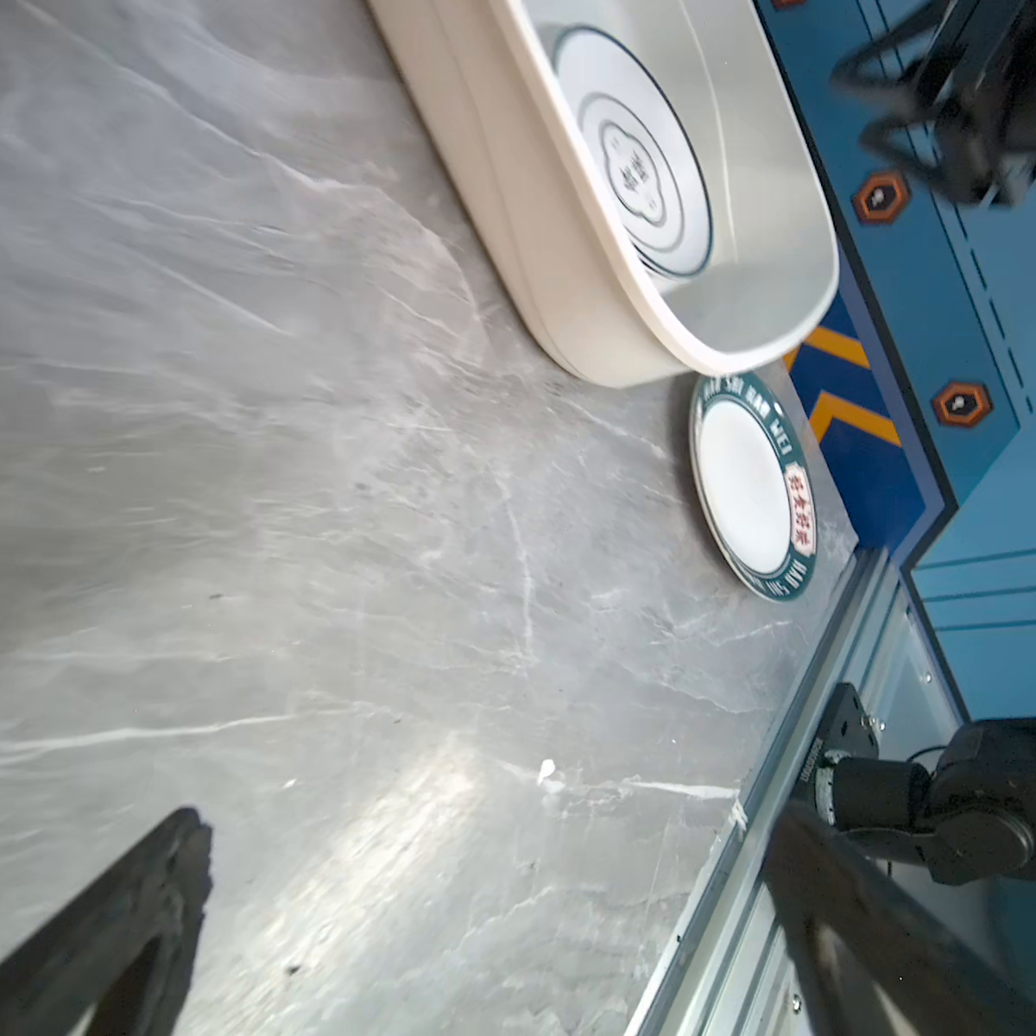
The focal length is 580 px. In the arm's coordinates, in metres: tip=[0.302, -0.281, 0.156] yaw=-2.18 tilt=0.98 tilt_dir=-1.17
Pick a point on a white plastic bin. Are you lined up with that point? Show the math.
White plastic bin: at (625, 325)
Spot straight below the gripper: (231, 776)
Offset right in the image ≈ 0.139 m
Offset up in the image ≈ 0.186 m
Image right, in the arm's axes = (cos(yaw), sin(yaw)) = (cos(-2.18), sin(-2.18)) = (-0.572, -0.820)
Image up, in the arm's axes = (-sin(yaw), cos(yaw)) = (0.820, -0.572)
Move = offset right × image right + offset up × image up = 0.139 × (-0.572, -0.820) + 0.186 × (0.820, -0.572) = (0.073, -0.220) m
Goal = tip + move = (0.302, -0.281) + (0.073, -0.220) = (0.375, -0.501) m
Length of the move = √(0.073² + (-0.220)²) = 0.232 m
Lined up (within 0.02 m)? 0.232 ≥ 0.02, so no
